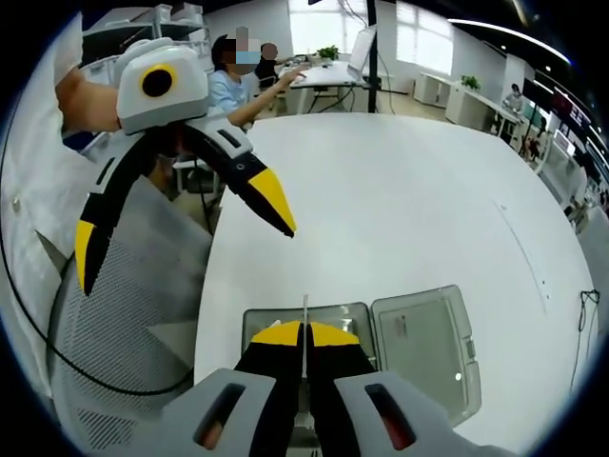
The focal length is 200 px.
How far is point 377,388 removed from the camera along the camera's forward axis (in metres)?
0.050

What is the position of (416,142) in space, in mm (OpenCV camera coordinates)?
(298, -243, 441)

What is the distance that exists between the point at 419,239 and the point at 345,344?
0.752ft

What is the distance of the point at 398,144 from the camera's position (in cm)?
43.2

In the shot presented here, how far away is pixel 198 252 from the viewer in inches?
10.28

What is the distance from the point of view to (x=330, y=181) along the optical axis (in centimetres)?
34.7

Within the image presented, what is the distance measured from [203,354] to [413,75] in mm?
5330

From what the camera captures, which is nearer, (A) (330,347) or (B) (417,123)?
(A) (330,347)

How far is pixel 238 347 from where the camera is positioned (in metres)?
0.187

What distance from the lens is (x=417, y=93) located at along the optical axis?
308.1 centimetres

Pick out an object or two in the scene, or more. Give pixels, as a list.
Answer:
- mesh chair (125, 314)
- thin clear divider (305, 310)

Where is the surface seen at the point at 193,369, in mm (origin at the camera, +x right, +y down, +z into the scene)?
(-136, 167, 176)

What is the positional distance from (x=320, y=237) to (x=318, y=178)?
13.3 centimetres

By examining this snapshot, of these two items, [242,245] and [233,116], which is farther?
[233,116]

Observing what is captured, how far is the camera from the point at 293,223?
13.3 centimetres

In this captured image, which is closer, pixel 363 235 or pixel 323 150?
pixel 363 235

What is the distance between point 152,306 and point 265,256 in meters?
0.161

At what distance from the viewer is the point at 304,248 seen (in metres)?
0.263
